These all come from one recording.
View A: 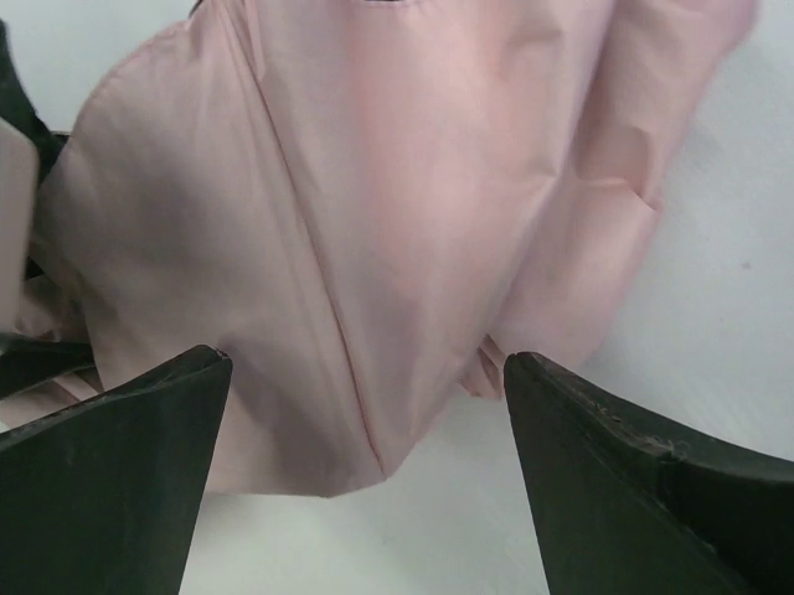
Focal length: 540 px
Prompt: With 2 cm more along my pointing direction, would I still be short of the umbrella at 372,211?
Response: Yes

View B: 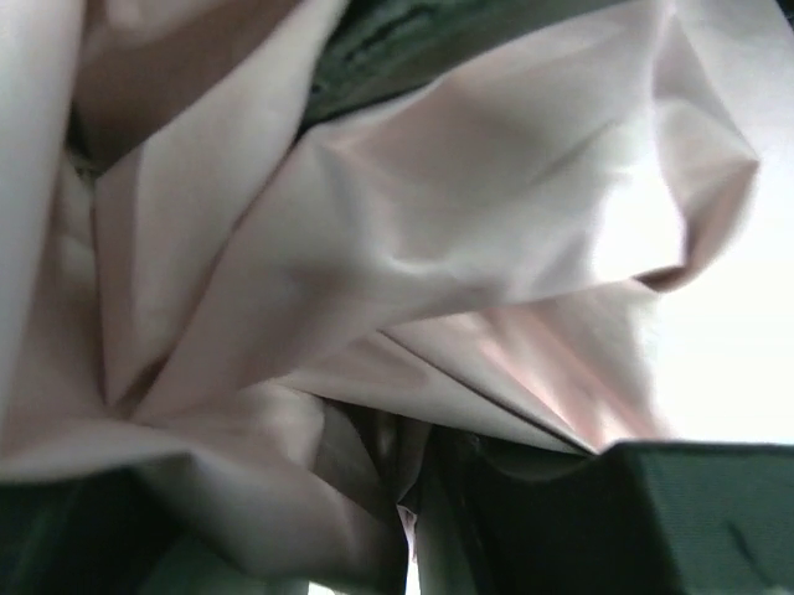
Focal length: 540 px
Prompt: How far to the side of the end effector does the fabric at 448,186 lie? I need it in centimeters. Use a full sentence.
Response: The side-to-side move that centers the gripper on the fabric at 448,186 is 1.3 cm to the right.

